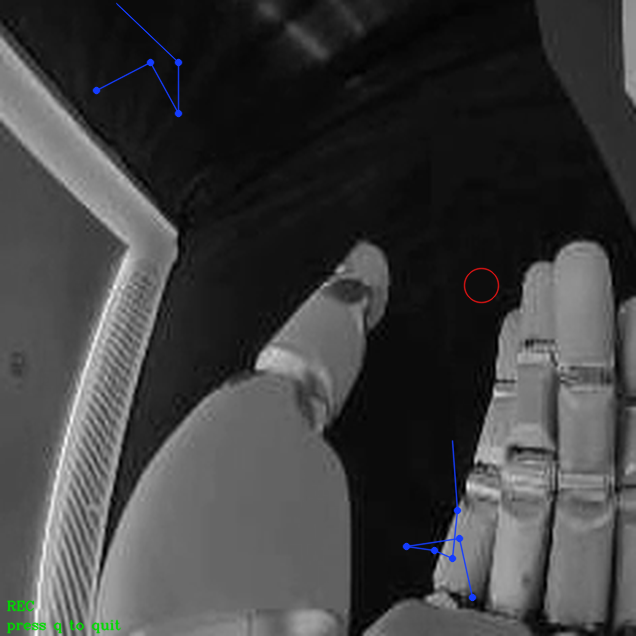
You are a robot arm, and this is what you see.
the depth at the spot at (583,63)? Roughly 0.4 m.
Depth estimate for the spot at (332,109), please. Roughly 1.3 m.
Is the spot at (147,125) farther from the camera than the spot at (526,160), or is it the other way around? The spot at (147,125).
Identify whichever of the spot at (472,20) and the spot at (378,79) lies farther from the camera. The spot at (378,79).
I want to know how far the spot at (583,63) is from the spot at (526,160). Roughly 0.5 m.
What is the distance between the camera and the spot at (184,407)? Roughly 1.3 m.
